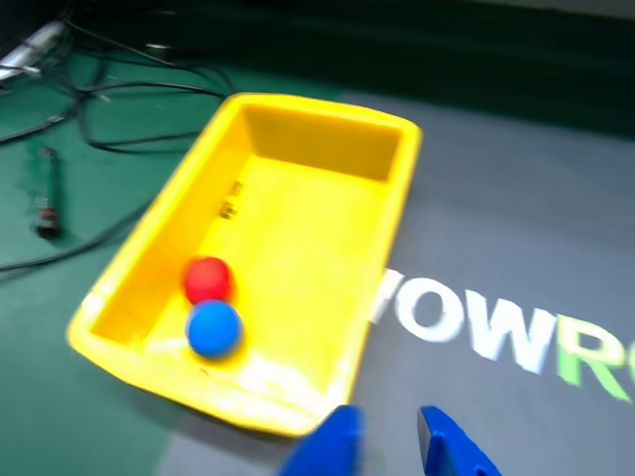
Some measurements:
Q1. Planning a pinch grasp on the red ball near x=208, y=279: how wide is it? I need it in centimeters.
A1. 3.1

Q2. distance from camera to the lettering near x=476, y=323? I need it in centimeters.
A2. 22.8

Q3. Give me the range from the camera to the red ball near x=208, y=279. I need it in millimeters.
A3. 224

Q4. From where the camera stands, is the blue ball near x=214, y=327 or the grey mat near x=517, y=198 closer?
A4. blue ball

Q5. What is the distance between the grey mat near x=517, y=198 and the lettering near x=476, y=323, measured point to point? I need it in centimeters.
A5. 11.2

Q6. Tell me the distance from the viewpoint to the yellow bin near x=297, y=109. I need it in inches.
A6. 10.0

